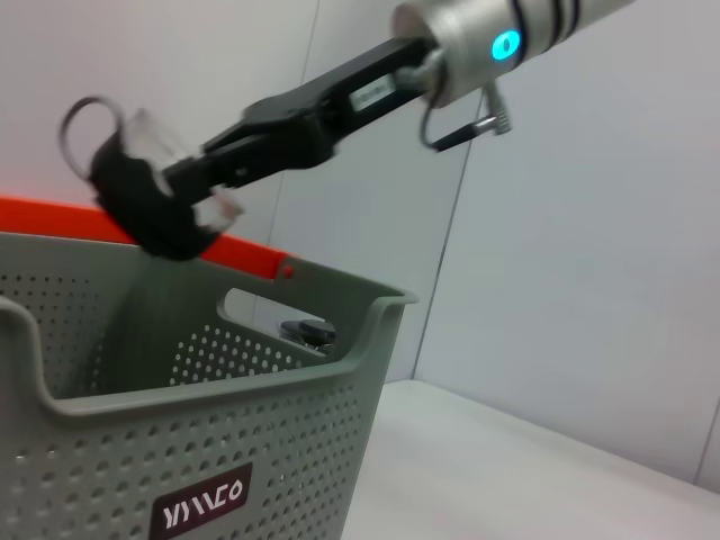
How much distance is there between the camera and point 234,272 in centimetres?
53.3

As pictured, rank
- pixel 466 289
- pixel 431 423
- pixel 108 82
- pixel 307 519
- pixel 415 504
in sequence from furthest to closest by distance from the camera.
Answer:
pixel 466 289 → pixel 431 423 → pixel 415 504 → pixel 108 82 → pixel 307 519

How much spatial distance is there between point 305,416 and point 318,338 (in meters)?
0.256

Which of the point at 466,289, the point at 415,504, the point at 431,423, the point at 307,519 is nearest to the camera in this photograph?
the point at 307,519

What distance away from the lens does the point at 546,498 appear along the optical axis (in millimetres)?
679

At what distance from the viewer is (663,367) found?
859 mm

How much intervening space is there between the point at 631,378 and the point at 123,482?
2.494 feet

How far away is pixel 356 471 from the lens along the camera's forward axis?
425 mm

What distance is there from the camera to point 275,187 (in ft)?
2.208

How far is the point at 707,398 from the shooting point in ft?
2.748

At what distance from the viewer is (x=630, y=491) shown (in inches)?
29.80

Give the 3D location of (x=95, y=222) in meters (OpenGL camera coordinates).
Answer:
(-0.193, 0.039, -0.515)

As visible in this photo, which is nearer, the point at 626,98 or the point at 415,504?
the point at 415,504

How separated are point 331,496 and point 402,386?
1.865 feet

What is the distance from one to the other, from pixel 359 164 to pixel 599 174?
332mm

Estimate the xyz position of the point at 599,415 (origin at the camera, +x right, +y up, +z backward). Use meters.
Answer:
(0.319, -0.183, -0.896)

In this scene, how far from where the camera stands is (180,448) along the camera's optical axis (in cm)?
27.8

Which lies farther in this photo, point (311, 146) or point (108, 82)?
point (108, 82)

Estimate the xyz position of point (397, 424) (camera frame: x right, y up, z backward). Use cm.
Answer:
(5.2, -17.5, -79.8)

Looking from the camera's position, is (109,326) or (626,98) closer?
(109,326)

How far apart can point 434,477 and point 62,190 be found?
0.420m

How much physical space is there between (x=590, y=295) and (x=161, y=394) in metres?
0.745

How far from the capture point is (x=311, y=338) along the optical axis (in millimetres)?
609
